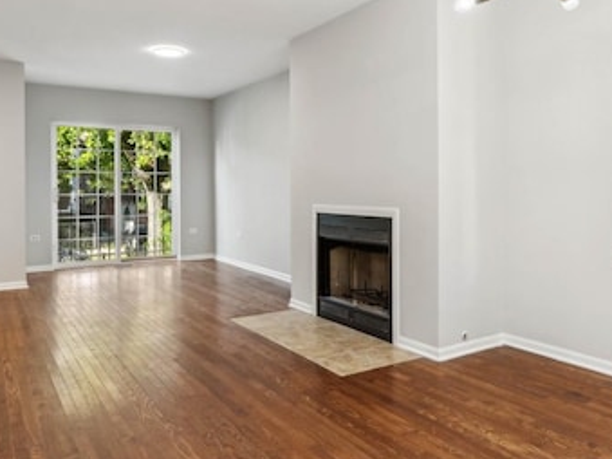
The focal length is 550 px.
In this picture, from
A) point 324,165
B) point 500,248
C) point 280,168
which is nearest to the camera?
point 500,248

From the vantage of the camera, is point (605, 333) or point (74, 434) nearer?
point (74, 434)

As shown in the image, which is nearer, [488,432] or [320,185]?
[488,432]

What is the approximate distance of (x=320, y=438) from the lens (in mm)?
2794

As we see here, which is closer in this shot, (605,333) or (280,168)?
(605,333)

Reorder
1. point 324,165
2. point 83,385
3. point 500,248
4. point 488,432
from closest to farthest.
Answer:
point 488,432
point 83,385
point 500,248
point 324,165

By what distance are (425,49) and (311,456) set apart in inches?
110

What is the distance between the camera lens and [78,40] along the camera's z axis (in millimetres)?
5765

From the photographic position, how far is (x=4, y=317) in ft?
17.7

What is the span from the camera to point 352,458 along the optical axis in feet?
8.49

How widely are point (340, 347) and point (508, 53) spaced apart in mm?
2591

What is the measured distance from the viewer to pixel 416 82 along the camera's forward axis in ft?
13.1

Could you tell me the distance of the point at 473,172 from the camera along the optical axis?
405cm

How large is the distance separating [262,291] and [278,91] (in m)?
2.77

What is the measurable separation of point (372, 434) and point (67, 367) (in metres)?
2.23

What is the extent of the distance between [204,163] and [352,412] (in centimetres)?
703

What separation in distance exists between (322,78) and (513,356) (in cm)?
290

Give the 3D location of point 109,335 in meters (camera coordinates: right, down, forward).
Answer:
(-1.63, 0.87, 4.71)

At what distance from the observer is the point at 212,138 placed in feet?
31.1

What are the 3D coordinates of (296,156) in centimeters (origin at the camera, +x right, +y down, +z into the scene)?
(-9, -74, 554)

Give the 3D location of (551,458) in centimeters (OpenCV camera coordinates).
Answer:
(112, 103, 255)

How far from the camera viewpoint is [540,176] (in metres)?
3.96

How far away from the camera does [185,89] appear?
8.56m
